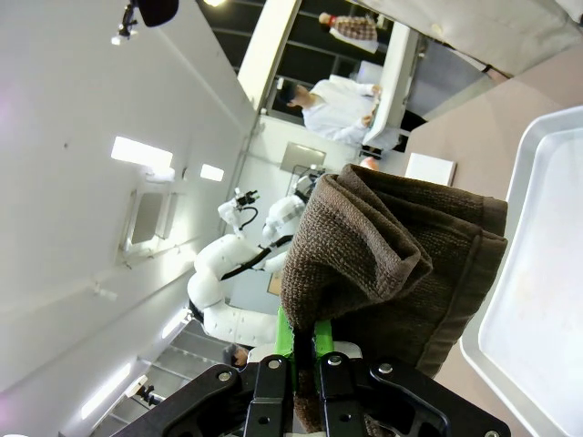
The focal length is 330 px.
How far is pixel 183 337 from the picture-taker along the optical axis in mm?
4609

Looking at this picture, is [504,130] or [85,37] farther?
[85,37]

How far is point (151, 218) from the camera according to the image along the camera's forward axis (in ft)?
10.336

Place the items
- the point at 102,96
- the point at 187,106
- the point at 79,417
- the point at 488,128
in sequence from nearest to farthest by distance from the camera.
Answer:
the point at 488,128, the point at 102,96, the point at 79,417, the point at 187,106

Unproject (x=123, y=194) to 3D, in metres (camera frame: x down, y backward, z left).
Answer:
(-0.254, -2.537, 1.403)

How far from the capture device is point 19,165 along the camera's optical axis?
1336 millimetres

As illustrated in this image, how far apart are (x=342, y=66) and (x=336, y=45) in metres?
0.437

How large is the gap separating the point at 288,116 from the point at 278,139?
474 mm

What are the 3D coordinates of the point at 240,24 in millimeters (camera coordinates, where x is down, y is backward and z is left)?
(-3601, -5190, 926)

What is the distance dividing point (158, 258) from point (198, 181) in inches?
44.85

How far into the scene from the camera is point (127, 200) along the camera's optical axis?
8.627 feet

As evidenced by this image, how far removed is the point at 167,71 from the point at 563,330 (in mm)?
3071

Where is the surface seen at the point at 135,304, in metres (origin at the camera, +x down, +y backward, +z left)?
(0.838, -3.181, 1.644)

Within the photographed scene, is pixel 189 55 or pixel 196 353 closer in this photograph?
pixel 189 55

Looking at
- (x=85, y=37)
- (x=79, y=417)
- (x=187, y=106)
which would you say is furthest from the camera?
(x=187, y=106)

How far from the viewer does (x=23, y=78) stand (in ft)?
3.799

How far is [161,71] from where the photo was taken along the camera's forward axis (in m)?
2.491

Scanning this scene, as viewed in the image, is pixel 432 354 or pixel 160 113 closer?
pixel 432 354

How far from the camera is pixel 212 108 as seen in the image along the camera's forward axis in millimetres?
3866

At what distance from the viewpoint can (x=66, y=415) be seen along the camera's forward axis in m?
2.069

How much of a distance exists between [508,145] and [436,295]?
1.599ft

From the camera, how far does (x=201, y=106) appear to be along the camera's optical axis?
3.564 m

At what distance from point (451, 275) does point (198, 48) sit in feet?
11.432
